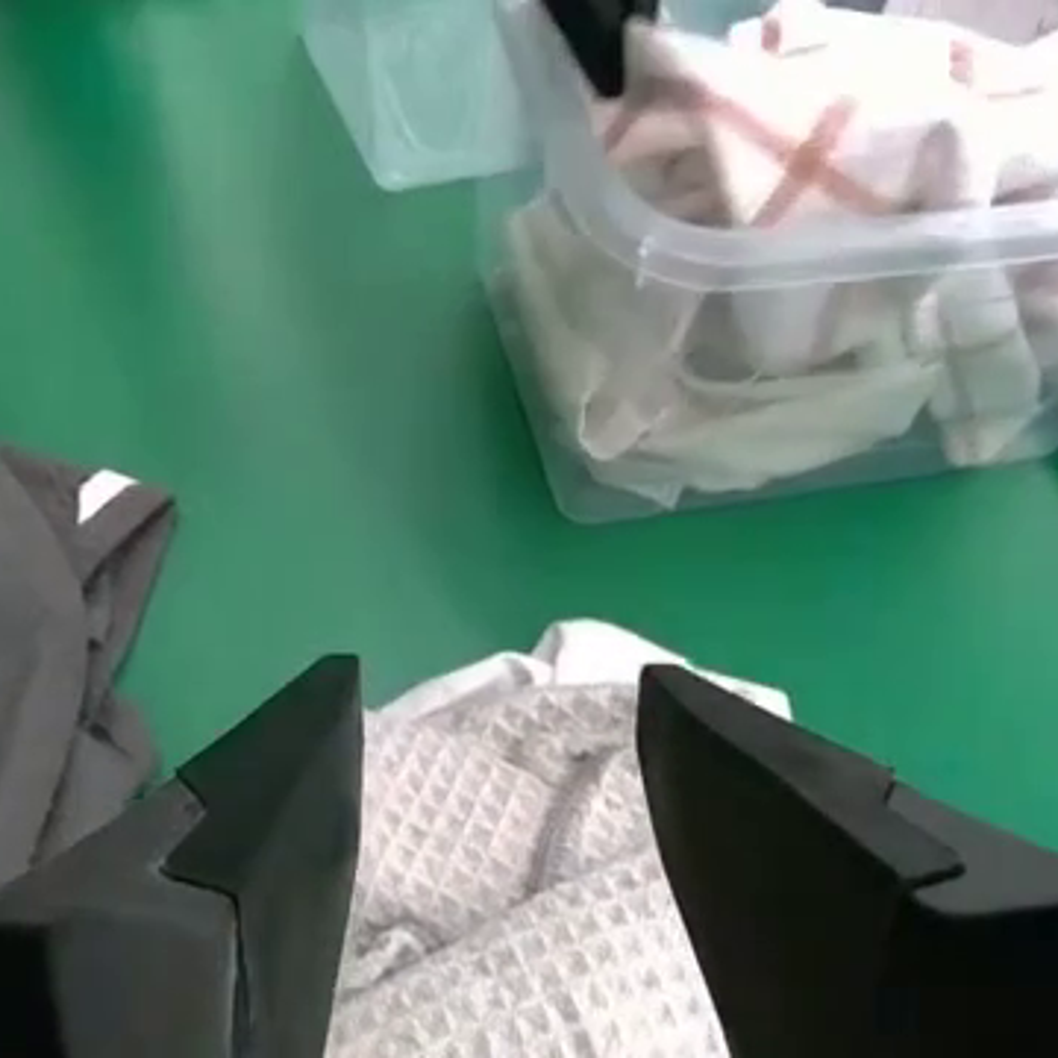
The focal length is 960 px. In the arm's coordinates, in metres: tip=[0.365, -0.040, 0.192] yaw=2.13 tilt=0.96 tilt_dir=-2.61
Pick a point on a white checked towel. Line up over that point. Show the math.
White checked towel: pixel (515, 944)
Where the gripper would land: (435, 940)
Offset right in the picture ≈ 0.018 m
Offset up in the picture ≈ -0.002 m
Picture right, in the arm's axes = (cos(yaw), sin(yaw)) = (cos(2.13), sin(2.13)) = (-0.531, 0.848)
Picture up, in the arm's axes = (-sin(yaw), cos(yaw)) = (-0.848, -0.531)
Move = offset right · picture right + offset up · picture up = 0.018 · (-0.531, 0.848) + (-0.002) · (-0.848, -0.531) = (-0.008, 0.016) m
Target = tip + move = (0.365, -0.040) + (-0.008, 0.016) = (0.357, -0.024) m
Distance to move = √((-0.008)² + 0.016²) = 0.018 m
Lined up before moving (within 0.02 m)? 0.018 < 0.02, so yes
